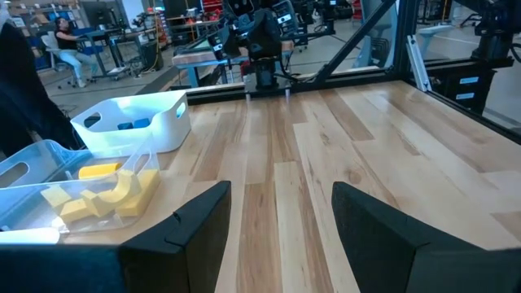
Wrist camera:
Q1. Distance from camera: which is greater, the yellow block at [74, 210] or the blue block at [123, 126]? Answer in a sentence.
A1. I think the blue block.

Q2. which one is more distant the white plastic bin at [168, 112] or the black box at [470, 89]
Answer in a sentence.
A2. It's the black box.

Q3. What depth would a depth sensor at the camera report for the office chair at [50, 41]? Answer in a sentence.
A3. The office chair at [50, 41] sits about 368.2 cm away.

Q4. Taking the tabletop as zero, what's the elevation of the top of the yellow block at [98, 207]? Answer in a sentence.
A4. Its top is 6.1 cm up.

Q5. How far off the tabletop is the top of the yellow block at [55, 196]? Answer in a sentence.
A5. Its top is 6.9 cm up.

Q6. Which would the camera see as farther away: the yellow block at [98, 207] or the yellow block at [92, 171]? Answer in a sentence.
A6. It's the yellow block at [92, 171].

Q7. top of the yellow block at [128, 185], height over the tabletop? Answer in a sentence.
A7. Its top is 7.3 cm up.

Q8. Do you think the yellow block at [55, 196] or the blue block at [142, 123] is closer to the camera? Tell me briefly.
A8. The yellow block, by the look of it.

